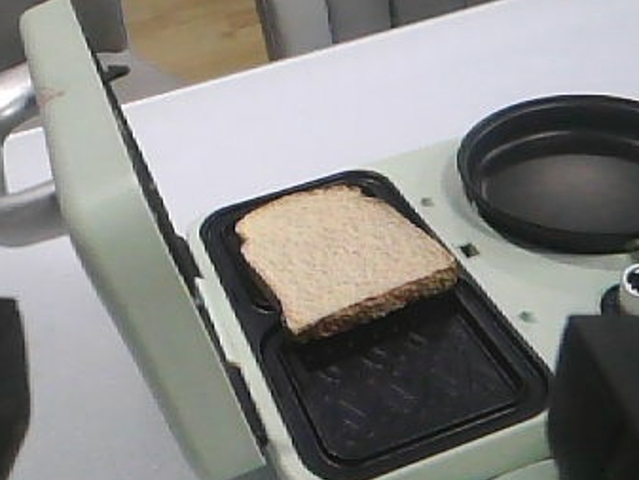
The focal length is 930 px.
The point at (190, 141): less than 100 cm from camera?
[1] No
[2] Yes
2

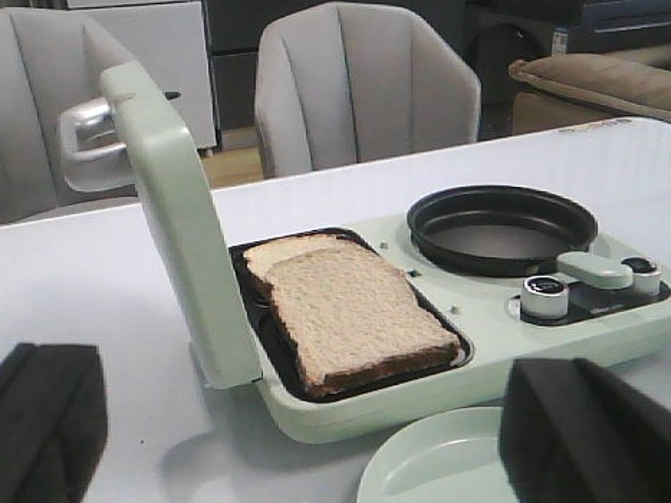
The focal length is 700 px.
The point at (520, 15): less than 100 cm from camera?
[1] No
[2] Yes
1

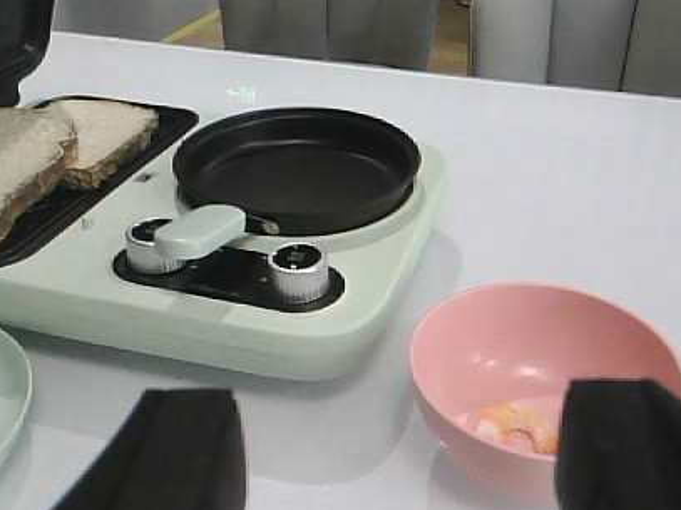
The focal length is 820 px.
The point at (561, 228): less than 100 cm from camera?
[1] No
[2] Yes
2

